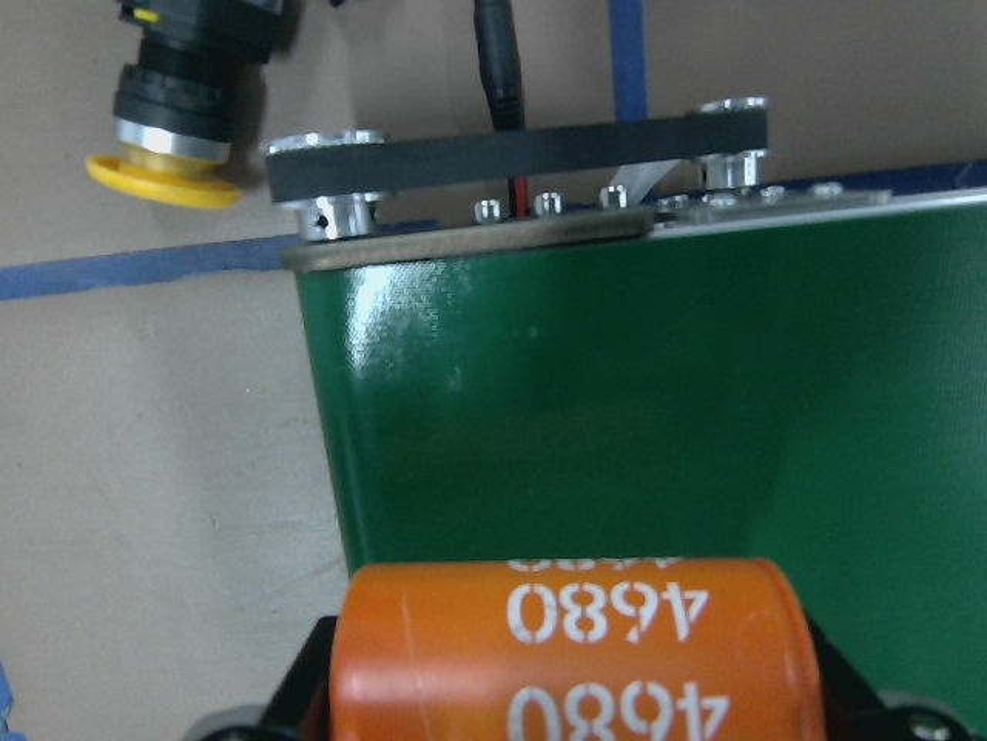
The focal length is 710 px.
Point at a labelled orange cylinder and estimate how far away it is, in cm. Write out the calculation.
Position in the image: (608, 649)
Endpoints: (333, 649), (811, 649)
Size in the image = 811 - 333 = 478 px
Actual size ~ 7.9 cm
Depth = focal length * actual size / size in the image = 710 * 7.9 / 478 = 11.7 cm
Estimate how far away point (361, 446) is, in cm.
16.4
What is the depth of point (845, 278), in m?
0.162
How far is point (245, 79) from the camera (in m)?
0.209
